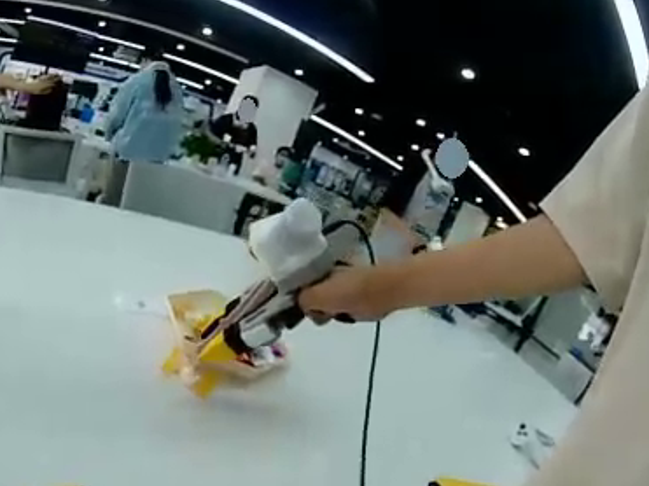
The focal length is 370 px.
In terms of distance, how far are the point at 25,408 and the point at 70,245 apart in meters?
0.459

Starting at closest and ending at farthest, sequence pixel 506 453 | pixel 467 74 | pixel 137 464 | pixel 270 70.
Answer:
pixel 137 464 → pixel 506 453 → pixel 467 74 → pixel 270 70

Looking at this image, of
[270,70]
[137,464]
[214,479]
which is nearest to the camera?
[137,464]

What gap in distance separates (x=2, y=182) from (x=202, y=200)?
3.731ft

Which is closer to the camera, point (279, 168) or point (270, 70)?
point (279, 168)

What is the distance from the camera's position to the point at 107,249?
67.6 centimetres

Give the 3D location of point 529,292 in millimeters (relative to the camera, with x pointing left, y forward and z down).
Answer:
(-192, 306, 35)

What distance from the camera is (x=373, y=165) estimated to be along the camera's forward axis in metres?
6.030

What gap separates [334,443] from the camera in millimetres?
432

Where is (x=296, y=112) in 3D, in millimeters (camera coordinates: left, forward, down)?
(373, 5732, -2110)

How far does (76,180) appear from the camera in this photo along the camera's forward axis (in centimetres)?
162.1

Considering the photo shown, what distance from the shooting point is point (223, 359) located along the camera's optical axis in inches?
14.66

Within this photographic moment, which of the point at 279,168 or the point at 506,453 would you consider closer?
the point at 506,453

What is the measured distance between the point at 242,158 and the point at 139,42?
3.810 meters

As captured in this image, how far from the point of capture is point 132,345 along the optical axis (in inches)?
16.80

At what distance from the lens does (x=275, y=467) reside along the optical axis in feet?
1.125

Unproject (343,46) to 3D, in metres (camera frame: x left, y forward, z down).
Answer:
(-0.336, 4.102, -2.419)

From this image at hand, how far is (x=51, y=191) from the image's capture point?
1.497m

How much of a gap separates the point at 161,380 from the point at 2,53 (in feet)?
21.033

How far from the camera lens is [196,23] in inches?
185.04

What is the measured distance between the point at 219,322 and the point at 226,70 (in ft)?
21.308

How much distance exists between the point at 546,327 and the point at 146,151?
19.063 ft

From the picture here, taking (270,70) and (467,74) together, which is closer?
(467,74)
